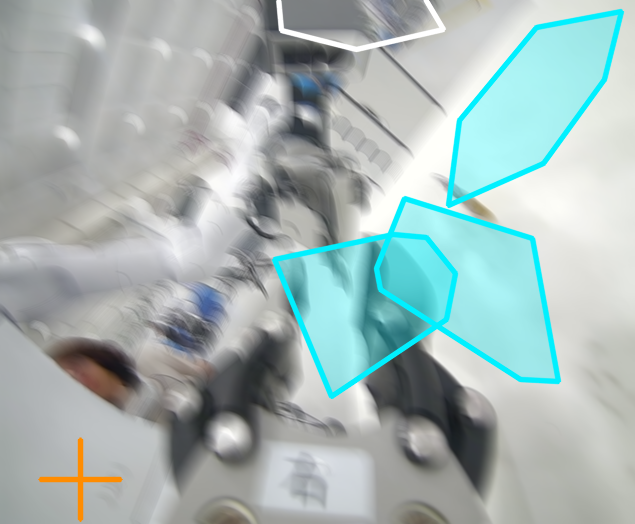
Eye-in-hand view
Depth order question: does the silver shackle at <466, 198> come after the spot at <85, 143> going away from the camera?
nope
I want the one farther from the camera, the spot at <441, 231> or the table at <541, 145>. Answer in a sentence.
The spot at <441, 231> is more distant.
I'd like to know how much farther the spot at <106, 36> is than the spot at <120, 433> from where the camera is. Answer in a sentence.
It's 2.66 metres deeper.
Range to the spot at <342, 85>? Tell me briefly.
Somewhere near 1.79 metres.
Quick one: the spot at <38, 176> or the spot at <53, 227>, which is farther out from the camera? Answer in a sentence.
The spot at <53, 227> is the farther one.
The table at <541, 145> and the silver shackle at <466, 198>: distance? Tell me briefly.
Estimated: 0.09 metres.
